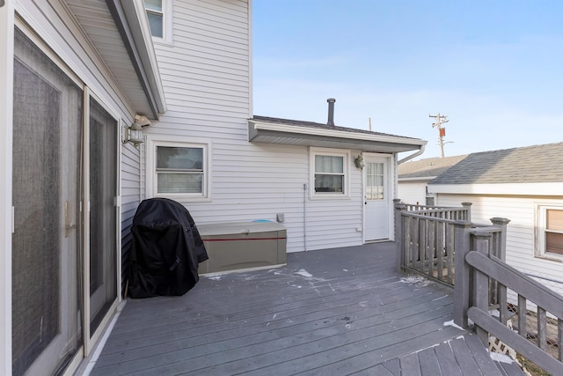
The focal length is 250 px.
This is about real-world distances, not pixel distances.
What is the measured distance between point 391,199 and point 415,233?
2541 mm

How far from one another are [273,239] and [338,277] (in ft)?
3.55

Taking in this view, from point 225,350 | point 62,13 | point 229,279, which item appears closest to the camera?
point 62,13

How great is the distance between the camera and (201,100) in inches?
173

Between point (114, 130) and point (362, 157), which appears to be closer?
point (114, 130)

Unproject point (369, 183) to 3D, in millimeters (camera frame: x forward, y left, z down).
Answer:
(5750, -1974, -99)

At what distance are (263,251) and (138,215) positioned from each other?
177 centimetres

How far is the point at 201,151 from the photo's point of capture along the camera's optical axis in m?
4.34

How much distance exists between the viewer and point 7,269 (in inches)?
39.5

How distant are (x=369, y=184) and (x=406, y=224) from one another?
7.44ft

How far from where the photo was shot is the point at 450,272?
2.98m

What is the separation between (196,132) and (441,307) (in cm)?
411

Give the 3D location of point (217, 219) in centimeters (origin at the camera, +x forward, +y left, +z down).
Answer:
(440, 110, 55)

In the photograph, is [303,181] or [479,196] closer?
[303,181]

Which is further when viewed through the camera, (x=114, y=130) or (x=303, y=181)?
(x=303, y=181)

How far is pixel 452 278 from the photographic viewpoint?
9.92ft

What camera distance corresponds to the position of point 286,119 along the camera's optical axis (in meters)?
6.50

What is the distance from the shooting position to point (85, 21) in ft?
5.58

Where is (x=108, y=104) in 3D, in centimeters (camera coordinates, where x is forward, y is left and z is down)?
(229, 156, -75)

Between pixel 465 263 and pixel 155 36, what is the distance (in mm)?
5182

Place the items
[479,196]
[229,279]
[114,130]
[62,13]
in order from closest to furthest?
[62,13] → [114,130] → [229,279] → [479,196]

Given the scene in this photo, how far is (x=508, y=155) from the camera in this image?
8.65 meters

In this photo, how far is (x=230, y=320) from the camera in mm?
2352
